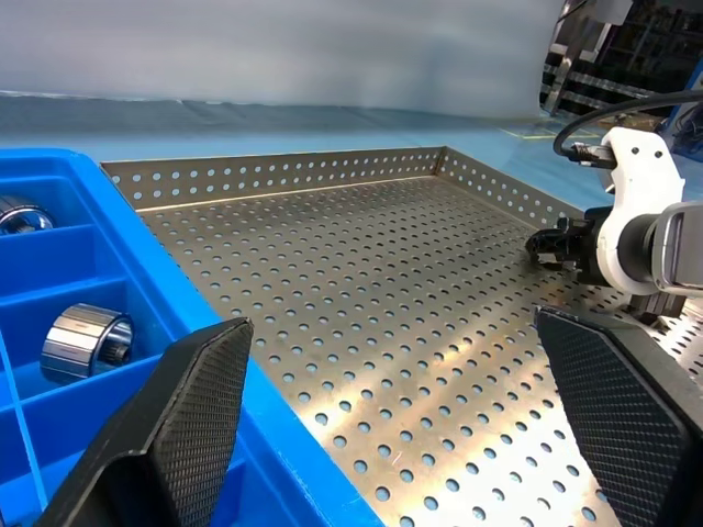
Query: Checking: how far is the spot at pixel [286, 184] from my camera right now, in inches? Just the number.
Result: 16.7
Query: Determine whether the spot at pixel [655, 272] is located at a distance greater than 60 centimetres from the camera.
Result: No.
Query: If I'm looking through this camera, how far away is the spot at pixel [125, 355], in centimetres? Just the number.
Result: 19.1
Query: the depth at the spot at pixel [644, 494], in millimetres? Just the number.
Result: 68
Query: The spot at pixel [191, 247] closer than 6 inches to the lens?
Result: No.
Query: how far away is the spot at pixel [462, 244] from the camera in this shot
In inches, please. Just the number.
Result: 16.2
